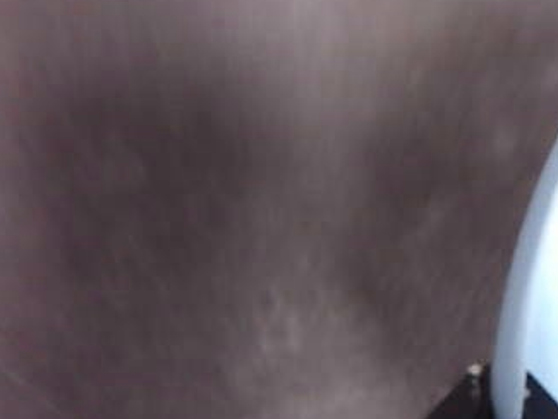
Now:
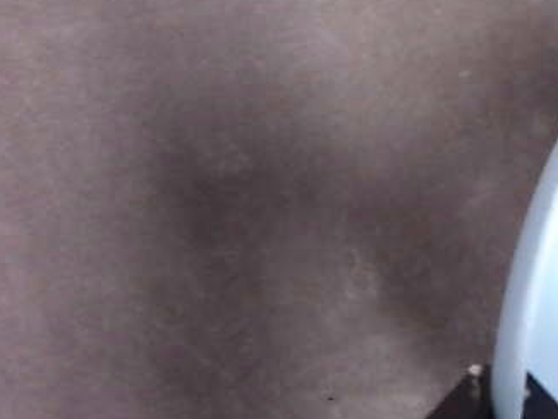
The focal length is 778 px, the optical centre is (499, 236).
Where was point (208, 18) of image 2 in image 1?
out of view
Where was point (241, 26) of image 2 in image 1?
[142, 2]
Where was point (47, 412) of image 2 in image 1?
out of view
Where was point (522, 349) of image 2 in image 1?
moved
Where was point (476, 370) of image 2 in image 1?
on the gripper
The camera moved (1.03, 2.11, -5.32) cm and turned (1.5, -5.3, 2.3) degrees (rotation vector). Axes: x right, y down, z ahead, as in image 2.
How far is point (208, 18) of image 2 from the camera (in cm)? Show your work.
In image 1: out of view, so can't triangulate
Depth by eye ≈ 33.9 cm
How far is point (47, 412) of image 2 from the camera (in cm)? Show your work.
In image 1: out of view, so can't triangulate
Depth by eye ≈ 27.7 cm
